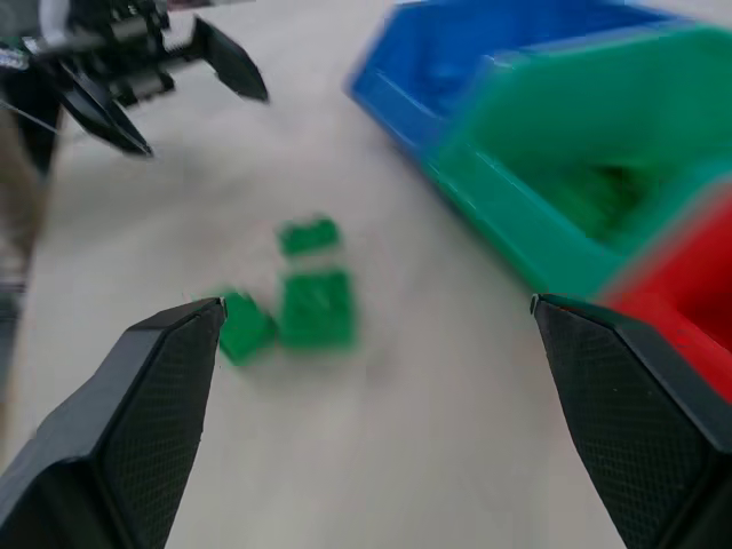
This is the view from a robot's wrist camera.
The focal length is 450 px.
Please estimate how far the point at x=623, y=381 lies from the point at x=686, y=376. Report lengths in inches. Around 0.3 in
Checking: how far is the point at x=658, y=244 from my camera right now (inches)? Around 5.8 in
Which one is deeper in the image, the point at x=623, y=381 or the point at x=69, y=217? The point at x=69, y=217
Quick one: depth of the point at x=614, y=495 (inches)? Around 2.8 in
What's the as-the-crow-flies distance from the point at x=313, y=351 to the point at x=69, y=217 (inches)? Around 7.7 in
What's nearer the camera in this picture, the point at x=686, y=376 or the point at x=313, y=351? The point at x=686, y=376
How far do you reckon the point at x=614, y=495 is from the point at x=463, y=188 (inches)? Around 6.6 in
